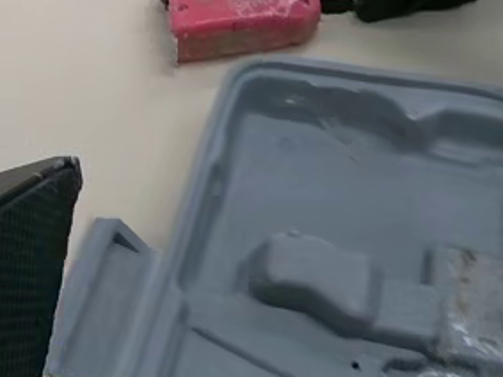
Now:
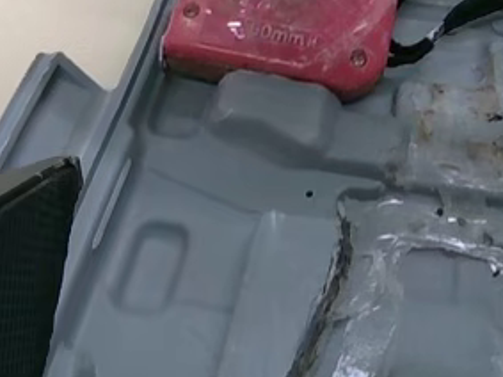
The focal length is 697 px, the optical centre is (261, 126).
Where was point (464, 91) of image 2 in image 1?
[494, 258]
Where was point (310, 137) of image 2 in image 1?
[357, 307]
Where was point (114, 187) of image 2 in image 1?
[166, 359]
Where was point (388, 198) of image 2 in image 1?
[429, 369]
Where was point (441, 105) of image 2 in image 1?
[474, 273]
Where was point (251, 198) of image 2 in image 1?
[298, 367]
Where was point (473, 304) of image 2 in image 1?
out of view
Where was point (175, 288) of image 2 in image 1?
out of view
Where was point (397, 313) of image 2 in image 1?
out of view
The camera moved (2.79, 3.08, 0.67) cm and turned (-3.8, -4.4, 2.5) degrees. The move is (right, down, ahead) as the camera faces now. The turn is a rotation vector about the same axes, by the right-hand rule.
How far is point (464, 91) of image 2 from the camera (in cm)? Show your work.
Match in image 1: (494, 258)
Lens distortion: small
Without the rotation = (494, 258) rotated by (3.8, 4.4, -2.5) degrees = (557, 202)
Parallax in y = 202 - 91 = 111 px
Pixels from centre = 202 - 126 = 76 px
Depth = (focal length * move down - pixels from centre * move ahead) / parallax = (697 * 3.08 - 76 * 0.67) / 111 = (2146.76 - 50.92) / 111 = 2095.84 / 111 = 18.9 cm
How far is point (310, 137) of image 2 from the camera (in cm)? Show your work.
Match in image 1: (357, 307)
Lens distortion: small
Without the rotation = (357, 307) rotated by (3.8, 4.4, -2.5) degrees = (417, 255)
Parallax in y = 255 - 137 = 118 px
Pixels from centre = 255 - 126 = 129 px
Depth = (focal length * move down - pixels from centre * move ahead) / parallax = (697 * 3.08 - 129 * 0.67) / 118 = (2146.76 - 86.43) / 118 = 2060.33 / 118 = 17.5 cm
